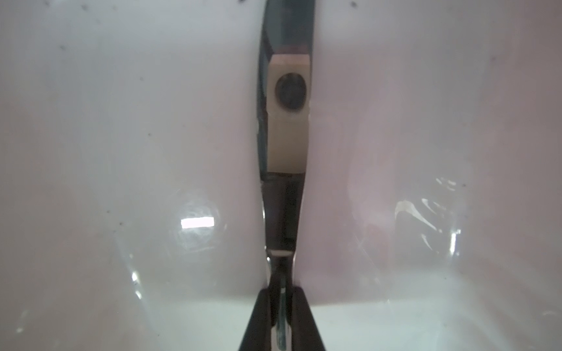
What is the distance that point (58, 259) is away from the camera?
82 millimetres

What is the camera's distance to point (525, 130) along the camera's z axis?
67 millimetres

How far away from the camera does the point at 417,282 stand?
89 mm

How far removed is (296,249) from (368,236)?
27 mm

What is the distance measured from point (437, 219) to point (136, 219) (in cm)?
10.8

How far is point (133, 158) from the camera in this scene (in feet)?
0.231

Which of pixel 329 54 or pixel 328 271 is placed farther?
pixel 328 271

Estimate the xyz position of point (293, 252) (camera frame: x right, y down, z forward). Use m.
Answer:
(0.005, 0.026, 0.081)

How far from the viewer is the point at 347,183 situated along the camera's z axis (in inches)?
2.92

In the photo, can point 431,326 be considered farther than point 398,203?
Yes

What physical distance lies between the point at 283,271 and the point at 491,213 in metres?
0.077

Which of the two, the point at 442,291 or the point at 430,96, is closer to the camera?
the point at 430,96

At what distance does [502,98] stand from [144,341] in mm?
162

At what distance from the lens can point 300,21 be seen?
0.185 feet

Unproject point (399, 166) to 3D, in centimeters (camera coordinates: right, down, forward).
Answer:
(3.9, -0.3, 7.2)

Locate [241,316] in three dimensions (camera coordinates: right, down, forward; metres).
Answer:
(-0.018, 0.058, 0.097)

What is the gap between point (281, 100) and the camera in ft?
0.199

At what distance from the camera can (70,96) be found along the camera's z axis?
0.064 m

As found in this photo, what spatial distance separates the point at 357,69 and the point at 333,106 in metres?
0.011

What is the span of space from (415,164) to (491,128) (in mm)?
24

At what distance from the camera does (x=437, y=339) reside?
99 millimetres
